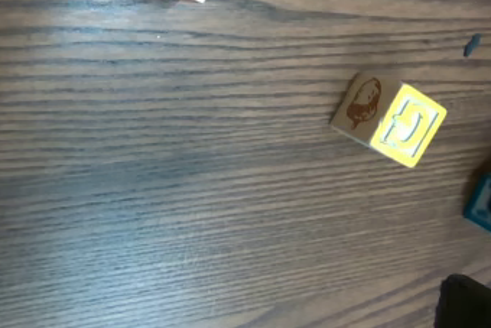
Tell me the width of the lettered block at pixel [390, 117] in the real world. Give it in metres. I'd put it at 0.040 metres.
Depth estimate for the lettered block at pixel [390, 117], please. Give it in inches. The depth is 7.7 inches.
